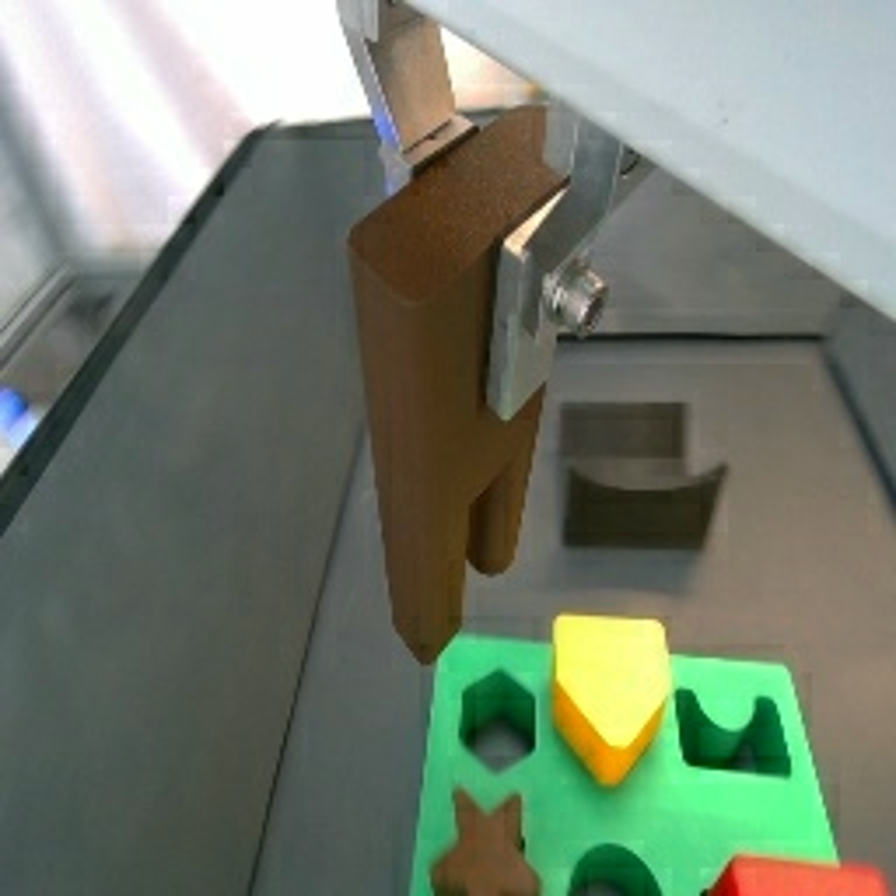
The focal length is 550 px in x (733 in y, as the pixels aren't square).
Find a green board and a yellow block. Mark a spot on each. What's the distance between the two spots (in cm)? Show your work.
Green board: pixel (656, 834), depth ~ 30.6 cm
Yellow block: pixel (610, 677), depth ~ 30.5 cm
Gap in the image plane ~ 7.2 cm
Depth gap = 30.6 - 30.5 = 0.1 cm
Straight-line distance = sqrt(gap in the image plane**2 + depth gap**2) = sqrt(7.2**2 + 0.1**2) = 7.2 cm
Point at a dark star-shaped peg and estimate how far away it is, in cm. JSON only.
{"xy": [488, 855], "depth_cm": 26.3}
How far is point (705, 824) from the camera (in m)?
0.306
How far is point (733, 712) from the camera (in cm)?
33.9
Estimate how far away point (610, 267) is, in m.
0.626
